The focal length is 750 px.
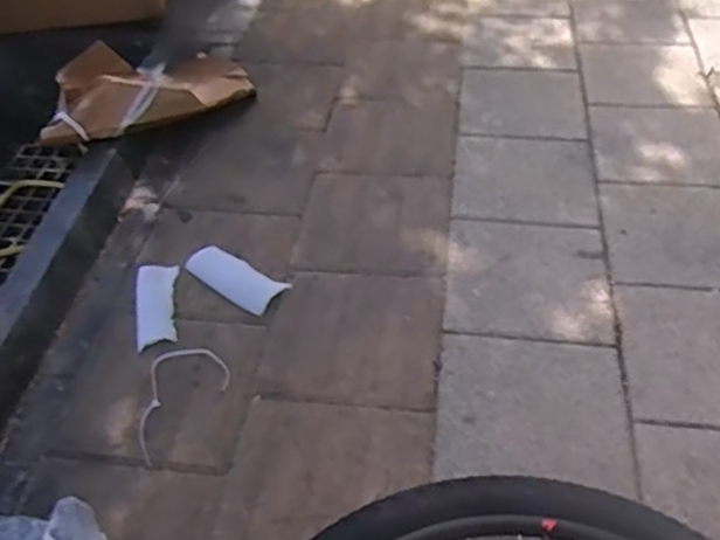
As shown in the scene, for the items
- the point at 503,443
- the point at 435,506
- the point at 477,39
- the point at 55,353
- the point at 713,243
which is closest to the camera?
the point at 435,506

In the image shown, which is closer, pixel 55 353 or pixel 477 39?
pixel 55 353

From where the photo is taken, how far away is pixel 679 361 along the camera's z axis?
1.040 meters

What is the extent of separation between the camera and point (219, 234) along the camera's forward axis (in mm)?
1252

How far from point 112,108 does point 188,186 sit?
0.651 ft

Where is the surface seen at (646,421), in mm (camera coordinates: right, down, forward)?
(371, 195, 973)

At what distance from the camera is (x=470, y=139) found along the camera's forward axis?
4.635 ft

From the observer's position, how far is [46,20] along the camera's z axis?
5.477ft

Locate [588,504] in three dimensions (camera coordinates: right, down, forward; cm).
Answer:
(24.5, 25.1, 80.7)

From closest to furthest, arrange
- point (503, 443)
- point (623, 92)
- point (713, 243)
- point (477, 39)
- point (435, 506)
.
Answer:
point (435, 506) < point (503, 443) < point (713, 243) < point (623, 92) < point (477, 39)

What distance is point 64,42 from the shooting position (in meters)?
1.665

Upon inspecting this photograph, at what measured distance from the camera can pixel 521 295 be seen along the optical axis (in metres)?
1.133

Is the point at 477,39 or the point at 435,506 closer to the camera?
the point at 435,506

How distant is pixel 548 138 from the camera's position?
55.76 inches

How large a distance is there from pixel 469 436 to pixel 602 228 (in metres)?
0.469

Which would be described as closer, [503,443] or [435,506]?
[435,506]

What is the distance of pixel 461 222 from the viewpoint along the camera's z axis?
1.251 m

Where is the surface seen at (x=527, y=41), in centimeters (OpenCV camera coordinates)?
(37.2, -50.7, 167.3)

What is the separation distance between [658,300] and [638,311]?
0.042 metres

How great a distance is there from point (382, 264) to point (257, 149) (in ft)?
1.294

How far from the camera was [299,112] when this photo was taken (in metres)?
1.498

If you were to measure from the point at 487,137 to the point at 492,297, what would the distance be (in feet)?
1.358

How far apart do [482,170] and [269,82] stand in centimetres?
49.6
